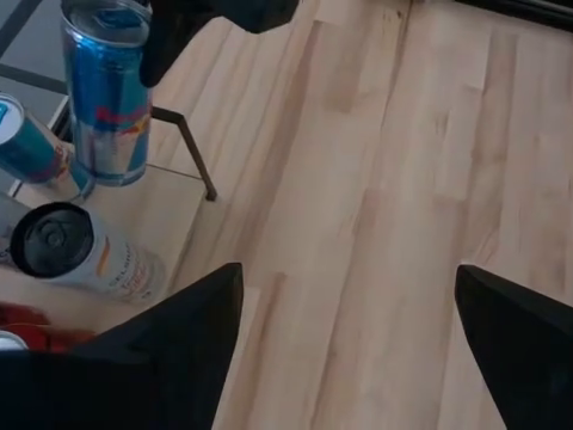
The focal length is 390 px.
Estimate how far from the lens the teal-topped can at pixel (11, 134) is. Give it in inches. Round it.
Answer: 13 inches.
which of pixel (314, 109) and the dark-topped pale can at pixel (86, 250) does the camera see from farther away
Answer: Pixel (314, 109).
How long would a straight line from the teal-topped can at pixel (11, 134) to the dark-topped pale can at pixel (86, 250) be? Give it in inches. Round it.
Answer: 5 inches.
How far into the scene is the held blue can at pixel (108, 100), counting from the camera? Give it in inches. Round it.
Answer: 10 inches.
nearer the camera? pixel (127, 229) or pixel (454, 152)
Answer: Pixel (127, 229).
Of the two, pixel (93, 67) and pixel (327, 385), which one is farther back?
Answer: Pixel (327, 385).
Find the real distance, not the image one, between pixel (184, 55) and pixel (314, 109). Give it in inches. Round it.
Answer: 8 inches.
